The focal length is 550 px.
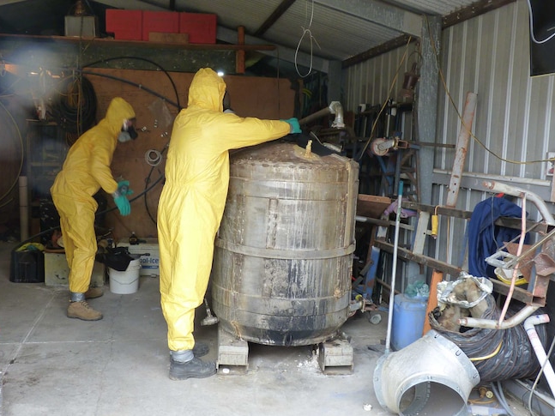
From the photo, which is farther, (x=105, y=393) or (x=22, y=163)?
(x=22, y=163)

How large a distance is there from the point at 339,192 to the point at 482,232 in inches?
36.8

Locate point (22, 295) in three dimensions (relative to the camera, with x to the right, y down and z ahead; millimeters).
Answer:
(-2520, 866, 5367)

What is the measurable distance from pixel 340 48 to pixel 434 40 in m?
2.28

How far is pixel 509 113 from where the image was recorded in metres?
3.77

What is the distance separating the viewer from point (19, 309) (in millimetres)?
4929

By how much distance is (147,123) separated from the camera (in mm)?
6837

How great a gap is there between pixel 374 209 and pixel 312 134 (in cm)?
118

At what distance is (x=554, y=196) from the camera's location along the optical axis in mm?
3247

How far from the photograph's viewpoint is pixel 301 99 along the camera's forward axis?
727 cm

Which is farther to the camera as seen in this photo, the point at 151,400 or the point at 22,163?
the point at 22,163

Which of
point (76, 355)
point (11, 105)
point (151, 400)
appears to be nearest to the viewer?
point (151, 400)

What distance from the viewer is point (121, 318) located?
4.80 metres

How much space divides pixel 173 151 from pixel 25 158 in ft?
17.6

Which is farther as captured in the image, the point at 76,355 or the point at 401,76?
the point at 401,76

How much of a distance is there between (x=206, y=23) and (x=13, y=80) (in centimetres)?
262

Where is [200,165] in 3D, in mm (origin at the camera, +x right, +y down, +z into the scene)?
(-503, -280, 3588)

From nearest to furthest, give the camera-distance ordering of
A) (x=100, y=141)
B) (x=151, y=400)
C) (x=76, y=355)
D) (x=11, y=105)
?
(x=151, y=400)
(x=76, y=355)
(x=100, y=141)
(x=11, y=105)

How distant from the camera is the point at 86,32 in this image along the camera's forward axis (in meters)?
6.69

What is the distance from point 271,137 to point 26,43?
4495mm

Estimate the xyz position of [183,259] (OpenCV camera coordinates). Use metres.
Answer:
(-0.61, 0.33, 3.57)

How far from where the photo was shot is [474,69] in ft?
13.9

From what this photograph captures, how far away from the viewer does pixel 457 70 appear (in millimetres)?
4495
